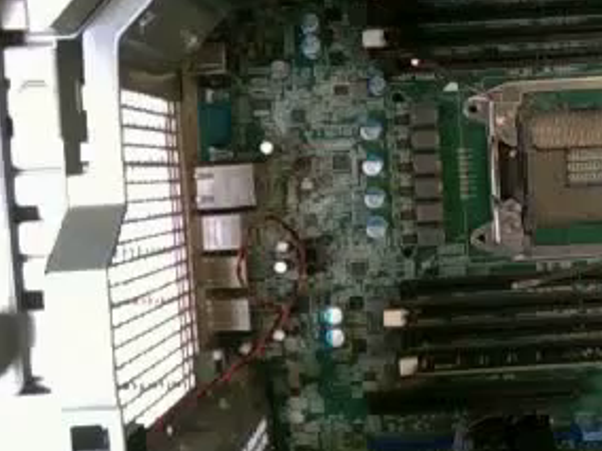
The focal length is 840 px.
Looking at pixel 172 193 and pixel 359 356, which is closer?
pixel 172 193

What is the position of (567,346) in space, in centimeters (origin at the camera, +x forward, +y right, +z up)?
(35.0, 11.5, -5.3)

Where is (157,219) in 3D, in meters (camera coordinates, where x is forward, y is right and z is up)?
(0.299, -0.048, 0.002)

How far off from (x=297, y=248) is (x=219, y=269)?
35 millimetres

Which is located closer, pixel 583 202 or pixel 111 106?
pixel 111 106

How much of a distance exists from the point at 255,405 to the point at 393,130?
130mm

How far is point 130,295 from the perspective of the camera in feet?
0.822

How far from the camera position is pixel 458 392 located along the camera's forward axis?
1.173 ft

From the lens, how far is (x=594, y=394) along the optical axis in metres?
0.353

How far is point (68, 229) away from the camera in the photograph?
0.231 metres

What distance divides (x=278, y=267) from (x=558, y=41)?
15.4 centimetres

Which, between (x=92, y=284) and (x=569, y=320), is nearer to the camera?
(x=92, y=284)

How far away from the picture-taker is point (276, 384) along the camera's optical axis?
1.232 feet

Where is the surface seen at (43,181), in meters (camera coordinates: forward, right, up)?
(0.396, -0.114, 0.020)

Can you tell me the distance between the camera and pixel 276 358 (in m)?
0.375

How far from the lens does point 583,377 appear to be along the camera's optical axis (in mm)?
354

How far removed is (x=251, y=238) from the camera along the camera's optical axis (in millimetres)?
366

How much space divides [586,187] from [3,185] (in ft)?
0.843

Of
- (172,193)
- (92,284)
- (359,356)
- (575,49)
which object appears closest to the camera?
(92,284)

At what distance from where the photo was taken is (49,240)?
1.299 feet

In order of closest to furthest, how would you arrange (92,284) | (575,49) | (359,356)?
(92,284) < (575,49) < (359,356)

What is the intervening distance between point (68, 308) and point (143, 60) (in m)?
0.092

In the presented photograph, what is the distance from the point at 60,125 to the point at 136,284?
5.2 cm
